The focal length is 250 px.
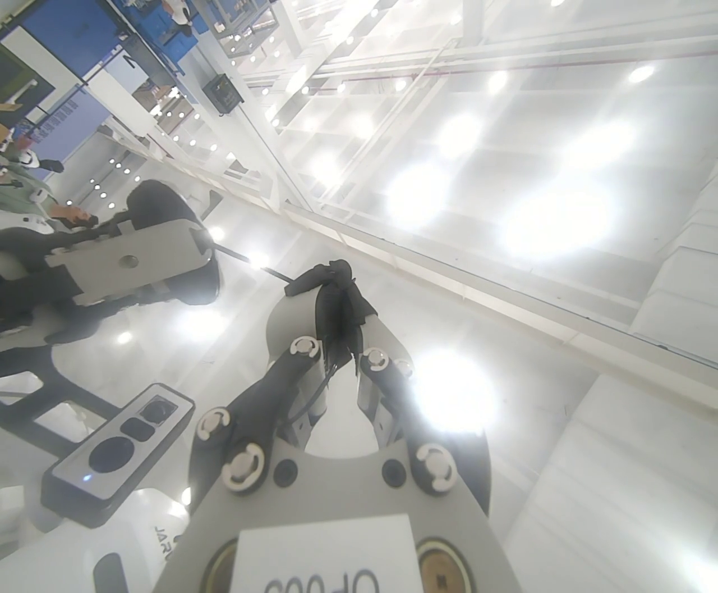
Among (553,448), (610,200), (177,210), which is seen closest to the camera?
(177,210)

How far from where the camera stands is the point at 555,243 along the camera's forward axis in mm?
3692

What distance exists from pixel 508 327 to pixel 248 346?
4.888 metres

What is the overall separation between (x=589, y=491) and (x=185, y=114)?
32.562ft

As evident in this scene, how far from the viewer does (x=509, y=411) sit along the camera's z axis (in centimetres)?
431.2

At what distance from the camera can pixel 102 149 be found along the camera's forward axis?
213.79 inches

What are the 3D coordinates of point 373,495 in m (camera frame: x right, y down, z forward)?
(0.007, 0.046, 0.057)

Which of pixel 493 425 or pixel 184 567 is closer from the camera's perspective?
pixel 184 567

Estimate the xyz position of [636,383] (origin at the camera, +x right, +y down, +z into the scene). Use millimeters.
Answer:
(4083, 1239, 3506)

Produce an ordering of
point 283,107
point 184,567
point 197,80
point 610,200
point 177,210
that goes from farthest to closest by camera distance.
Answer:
point 283,107 → point 197,80 → point 610,200 → point 177,210 → point 184,567

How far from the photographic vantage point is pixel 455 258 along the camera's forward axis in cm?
443.3

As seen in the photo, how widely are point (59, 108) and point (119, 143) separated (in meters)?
1.287

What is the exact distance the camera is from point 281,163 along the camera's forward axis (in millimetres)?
5461

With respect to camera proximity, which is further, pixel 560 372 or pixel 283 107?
pixel 283 107

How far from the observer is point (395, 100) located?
5.084m

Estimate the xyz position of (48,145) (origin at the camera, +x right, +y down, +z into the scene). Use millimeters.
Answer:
(-5232, -2624, 4402)

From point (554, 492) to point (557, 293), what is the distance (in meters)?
2.871

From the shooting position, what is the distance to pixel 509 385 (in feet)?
14.342

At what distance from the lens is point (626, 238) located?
10.841ft

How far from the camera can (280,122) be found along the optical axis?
6.281 metres

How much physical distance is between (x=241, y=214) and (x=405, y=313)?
4700 mm

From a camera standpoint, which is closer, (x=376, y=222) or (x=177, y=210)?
(x=177, y=210)

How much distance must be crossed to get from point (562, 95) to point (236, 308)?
256.42 inches
